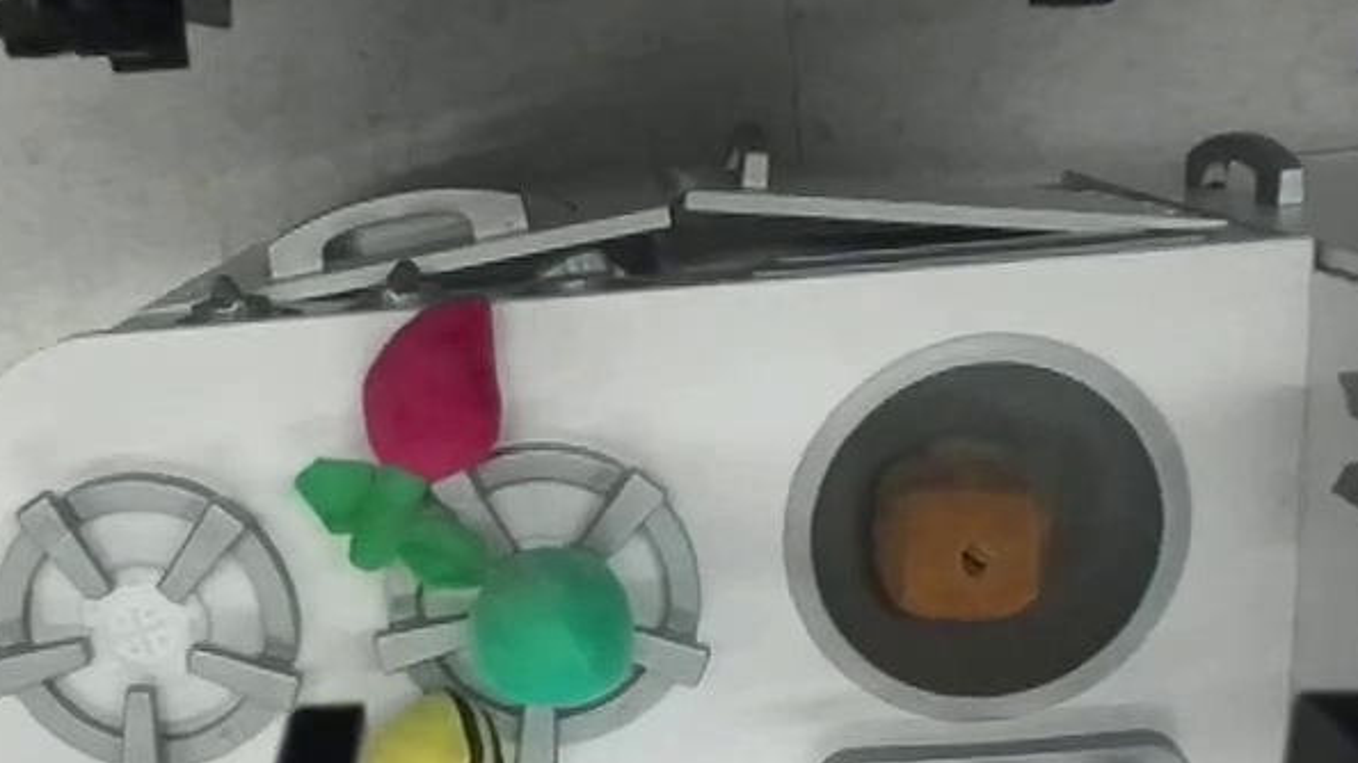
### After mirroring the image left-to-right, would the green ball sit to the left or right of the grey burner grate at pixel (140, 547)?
left

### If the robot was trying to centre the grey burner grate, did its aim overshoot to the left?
no

